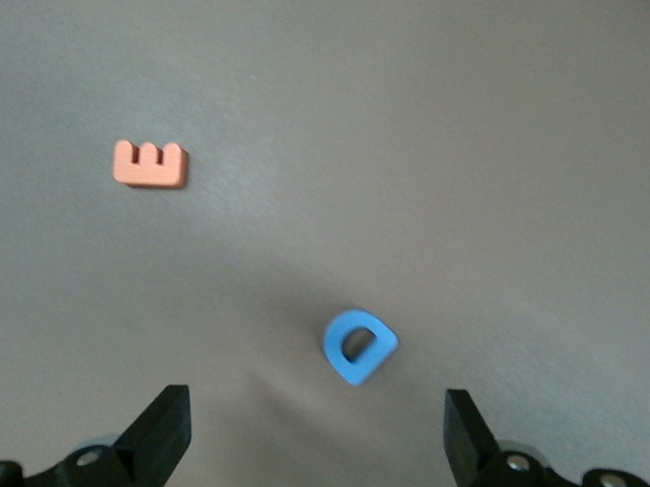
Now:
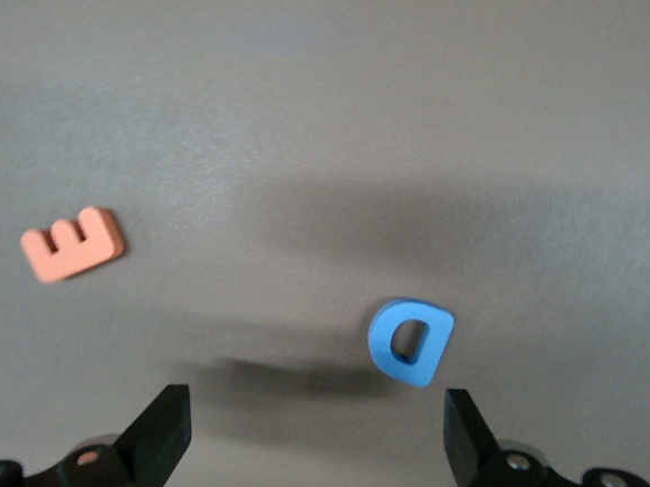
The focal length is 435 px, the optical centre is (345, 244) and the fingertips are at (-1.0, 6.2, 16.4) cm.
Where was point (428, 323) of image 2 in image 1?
[378, 337]
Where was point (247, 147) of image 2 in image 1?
[303, 154]
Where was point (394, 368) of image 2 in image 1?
[338, 361]
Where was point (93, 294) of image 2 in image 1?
[144, 207]
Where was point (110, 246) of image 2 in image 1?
[175, 177]
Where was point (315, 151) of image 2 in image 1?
[348, 176]
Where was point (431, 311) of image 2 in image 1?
[384, 327]
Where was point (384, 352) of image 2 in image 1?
[335, 346]
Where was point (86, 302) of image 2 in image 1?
[135, 209]
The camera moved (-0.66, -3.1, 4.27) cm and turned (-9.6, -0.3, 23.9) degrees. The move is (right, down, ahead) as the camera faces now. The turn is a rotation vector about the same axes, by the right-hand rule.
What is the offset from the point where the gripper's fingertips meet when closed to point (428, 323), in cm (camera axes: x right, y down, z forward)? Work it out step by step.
Match in image 1: (378, 337)
Lens distortion: small
Corrected for the turn = (378, 337) rotated by (9.6, 0.3, -23.9) degrees = (399, 244)
Disparity in y = 244 - 323 = -79 px
Pixels from centre = 244 - 244 = 0 px
Depth = (focal length × move down - pixels from centre × move ahead) / disparity = (435 × (-3.1) - 0 × 4.27) / (-79) = (-1348.5 - 0) / (-79) = -1348.5 / (-79) = 17.1 cm
Right of the camera = (x - centre x) × depth / focal length = (428 - 345) × 17.1 / 435 = 3.3 cm
Down from the camera = (y - centre y) × depth / focal length = (323 - 244) × 17.1 / 435 = 3.1 cm
From the fingertips = (right, down, depth) - fingertips = (3.3, 3.1, 17.1) - (-1.0, 6.2, 16.4) = (4.3, -3.1, 0.7) cm
Would the fingertips close on that exact spot? no
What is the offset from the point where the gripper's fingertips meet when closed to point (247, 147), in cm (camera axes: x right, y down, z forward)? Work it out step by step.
Match in image 1: (303, 154)
Lens distortion: small
Corrected for the turn = (303, 154) rotated by (9.6, 0.3, -23.9) degrees = (254, 103)
Disparity in y = 103 - 147 = -44 px
Pixels from centre = 103 - 244 = -141 px
Depth = (focal length × move down - pixels from centre × move ahead) / disparity = (435 × (-3.1) - (-141) × 4.27) / (-44) = (-1348.5 - (-602.07)) / (-44) = -746.43 / (-44) = 17.0 cm
Right of the camera = (x - centre x) × depth / focal length = (247 - 345) × 17.0 / 435 = -3.8 cm
Down from the camera = (y - centre y) × depth / focal length = (147 - 244) × 17.0 / 435 = -3.8 cm
From the fingertips = (right, down, depth) - fingertips = (-3.8, -3.8, 17.0) - (-1.0, 6.2, 16.4) = (-2.8, -10.0, 0.6) cm
Would the fingertips close on that exact spot? no
